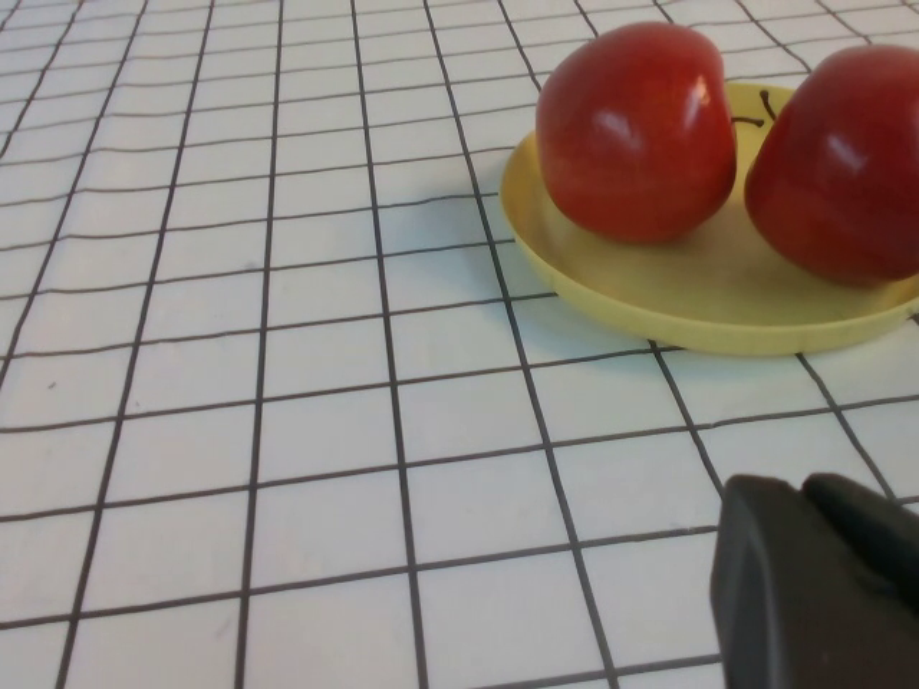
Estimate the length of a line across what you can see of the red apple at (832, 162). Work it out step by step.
Real size ≈ 7.7 cm
Edge pixels: (832, 56), (832, 279)
Apparent size = 279 - 56 = 223 px
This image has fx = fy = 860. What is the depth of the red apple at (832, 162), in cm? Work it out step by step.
Depth = focal length · real size / apparent size = 860 · 7.7 / 223 = 29.7 cm
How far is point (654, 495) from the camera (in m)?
0.265
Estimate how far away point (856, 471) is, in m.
0.268
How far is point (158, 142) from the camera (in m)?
0.458
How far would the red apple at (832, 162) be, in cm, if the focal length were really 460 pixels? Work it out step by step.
Depth = focal length · real size / apparent size = 460 · 7.7 / 223 = 15.9 cm
